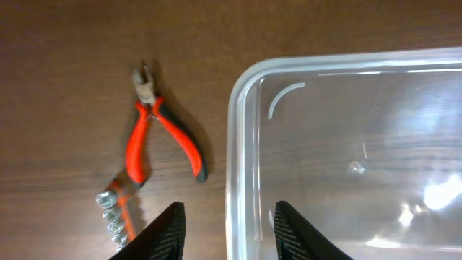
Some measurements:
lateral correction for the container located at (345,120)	right
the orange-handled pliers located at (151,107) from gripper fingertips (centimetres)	13.4
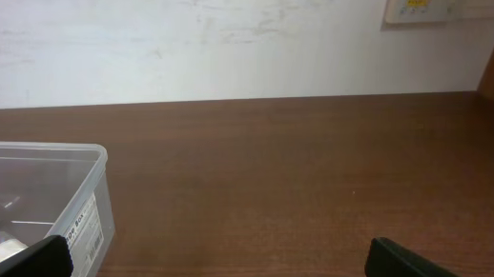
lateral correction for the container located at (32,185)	left
